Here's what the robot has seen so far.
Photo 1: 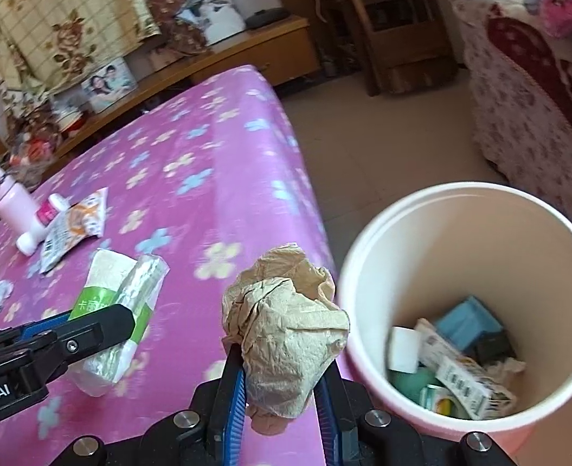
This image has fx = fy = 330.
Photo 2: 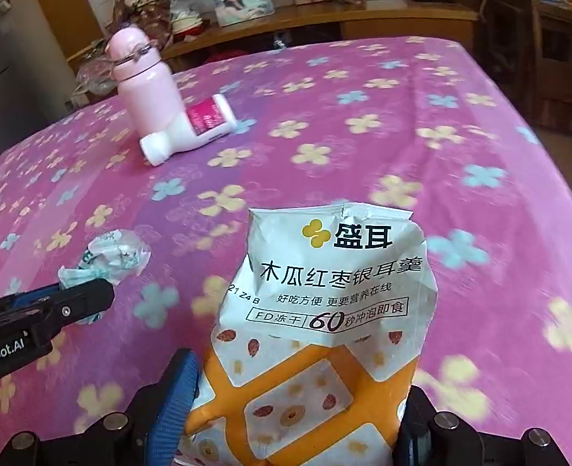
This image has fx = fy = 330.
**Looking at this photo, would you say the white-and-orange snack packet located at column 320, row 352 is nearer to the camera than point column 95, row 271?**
yes

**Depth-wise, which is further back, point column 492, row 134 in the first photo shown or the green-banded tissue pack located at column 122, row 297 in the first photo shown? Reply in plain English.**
Point column 492, row 134 in the first photo shown is deeper.

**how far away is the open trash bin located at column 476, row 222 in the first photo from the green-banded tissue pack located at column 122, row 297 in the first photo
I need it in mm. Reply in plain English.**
approx 374 mm

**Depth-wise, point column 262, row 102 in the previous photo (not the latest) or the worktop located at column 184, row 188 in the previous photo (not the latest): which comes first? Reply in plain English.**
Should be the worktop located at column 184, row 188 in the previous photo (not the latest).

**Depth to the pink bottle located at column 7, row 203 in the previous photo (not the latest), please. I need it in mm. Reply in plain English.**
Close to 425 mm.

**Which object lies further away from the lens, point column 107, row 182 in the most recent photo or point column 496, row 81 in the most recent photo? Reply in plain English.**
Point column 496, row 81 in the most recent photo is the farther one.

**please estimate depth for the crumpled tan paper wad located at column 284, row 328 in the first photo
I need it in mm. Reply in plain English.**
I'd say 92 mm.

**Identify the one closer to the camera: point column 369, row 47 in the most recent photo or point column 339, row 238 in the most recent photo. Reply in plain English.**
Point column 339, row 238 in the most recent photo sits closer.

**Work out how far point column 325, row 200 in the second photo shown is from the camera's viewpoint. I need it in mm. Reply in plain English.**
Roughly 271 mm.

